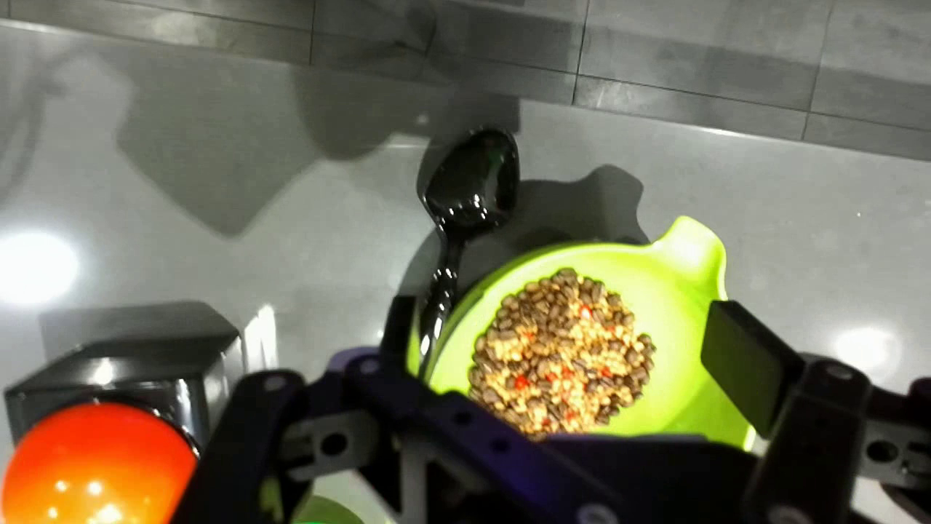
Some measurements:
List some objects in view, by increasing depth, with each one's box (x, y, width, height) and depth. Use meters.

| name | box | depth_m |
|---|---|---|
| orange ball | [2, 403, 194, 121] | 0.247 |
| black spoon | [418, 128, 101, 252] | 0.321 |
| green bowl | [428, 217, 326, 233] | 0.321 |

